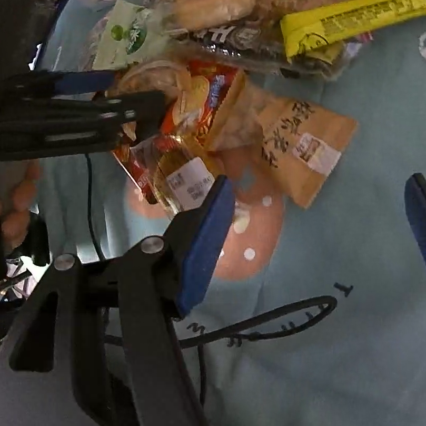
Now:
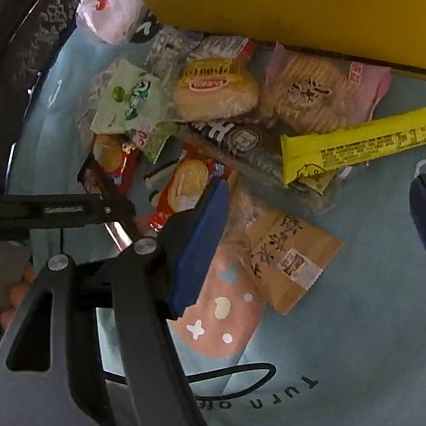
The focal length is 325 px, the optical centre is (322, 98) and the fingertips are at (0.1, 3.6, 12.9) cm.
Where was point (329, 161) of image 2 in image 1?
[330, 30]
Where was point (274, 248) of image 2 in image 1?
[288, 133]
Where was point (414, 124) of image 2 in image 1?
out of view
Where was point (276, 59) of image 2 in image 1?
out of view
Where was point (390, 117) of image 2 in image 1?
out of view
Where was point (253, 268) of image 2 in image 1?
[268, 158]
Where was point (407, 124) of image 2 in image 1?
out of view
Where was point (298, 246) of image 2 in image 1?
[313, 130]
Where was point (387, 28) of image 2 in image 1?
out of view
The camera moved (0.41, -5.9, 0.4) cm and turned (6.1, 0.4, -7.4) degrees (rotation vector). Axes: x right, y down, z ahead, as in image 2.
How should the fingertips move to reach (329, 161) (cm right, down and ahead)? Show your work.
Match in image 1: (330, 30)
Lens distortion: small
Without the rotation = (330, 30) rotated by (-6.1, -0.4, 7.4) degrees = (334, 67)
Parallax in y = 67 - 161 = -94 px
Pixels from centre = 67 - 98 = -31 px
Depth = (focal length * move down - pixels from centre * move ahead) / parallax = (325 * (-5.9) - (-31) * 0.4) / (-94) = (-1917.5 - (-12.4)) / (-94) = -1905.1 / (-94) = 20.3 cm
Right of the camera = (x - centre x) * depth / focal length = (329 - 322) * 20.3 / 325 = 0.4 cm
Down from the camera = (y - centre y) * depth / focal length = (161 - 98) * 20.3 / 325 = 3.9 cm
From the fingertips = (right, down, depth) - fingertips = (0.4, 3.9, 20.3) - (0.1, 3.6, 12.9) = (0.3, 0.3, 7.4) cm
Between the fingers? no
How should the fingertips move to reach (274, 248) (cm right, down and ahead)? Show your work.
Match in image 1: (288, 133)
Lens distortion: too large to triangulate
Depth ≈ 20.0 cm
Right of the camera ≈ -3.2 cm
Down from the camera ≈ 10.1 cm
From the fingertips = (right, down, depth) - fingertips = (-3.2, 10.1, 20.0) - (0.1, 3.6, 12.9) = (-3.3, 6.5, 7.1) cm
Between the fingers? no
